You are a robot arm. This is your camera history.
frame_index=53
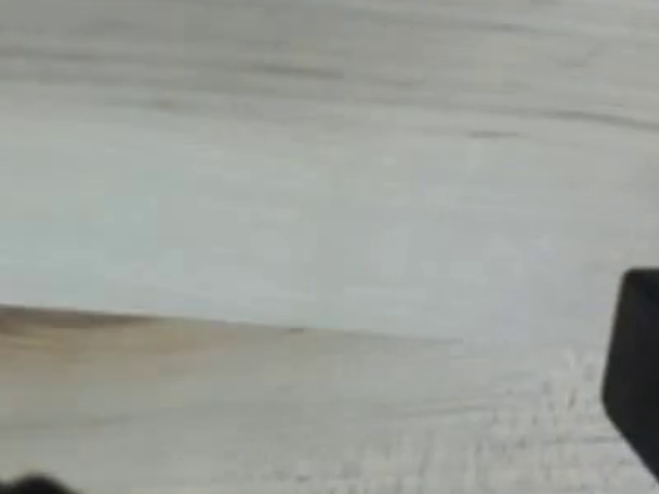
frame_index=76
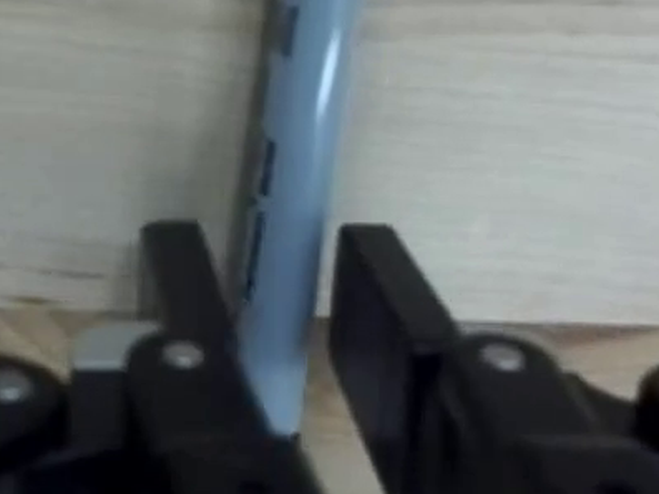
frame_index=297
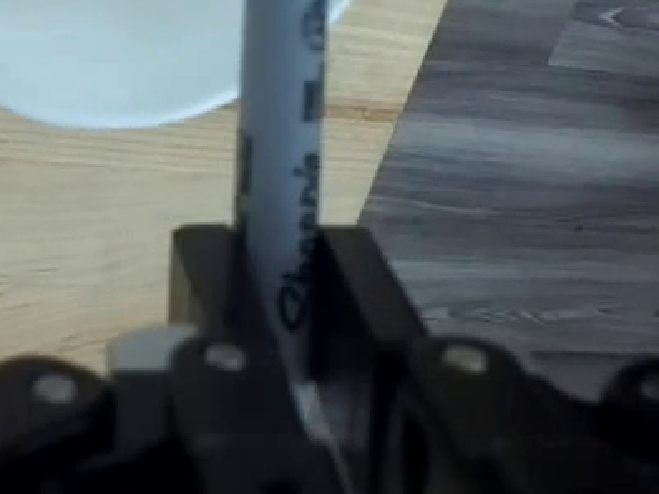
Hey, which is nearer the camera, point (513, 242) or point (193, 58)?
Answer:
point (193, 58)
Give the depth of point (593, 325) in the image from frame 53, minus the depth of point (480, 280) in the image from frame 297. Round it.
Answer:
-1.53m
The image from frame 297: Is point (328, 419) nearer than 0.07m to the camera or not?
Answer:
no
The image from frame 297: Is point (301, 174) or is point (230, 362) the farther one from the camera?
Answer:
point (301, 174)
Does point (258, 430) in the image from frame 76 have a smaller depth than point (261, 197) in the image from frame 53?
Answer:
yes
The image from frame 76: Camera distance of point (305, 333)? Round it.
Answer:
0.18m
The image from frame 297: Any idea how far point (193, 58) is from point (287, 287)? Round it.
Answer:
0.08m
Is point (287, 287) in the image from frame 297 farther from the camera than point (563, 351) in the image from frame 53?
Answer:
no
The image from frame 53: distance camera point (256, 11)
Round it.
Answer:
0.21m
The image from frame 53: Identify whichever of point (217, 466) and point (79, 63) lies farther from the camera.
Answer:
point (217, 466)
